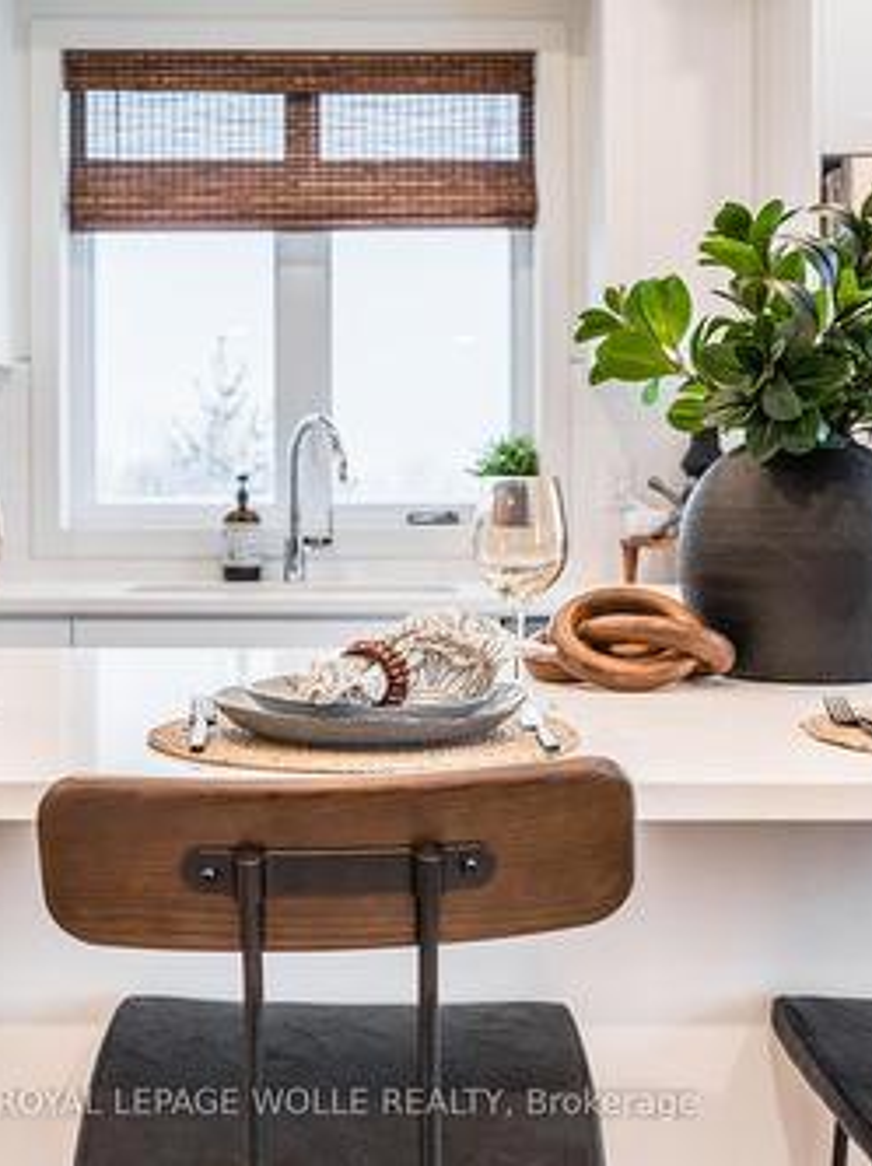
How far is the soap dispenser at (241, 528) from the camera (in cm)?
332.8
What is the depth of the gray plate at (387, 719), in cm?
101.6
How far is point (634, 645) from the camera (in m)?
1.371
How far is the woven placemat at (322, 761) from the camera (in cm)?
99.8
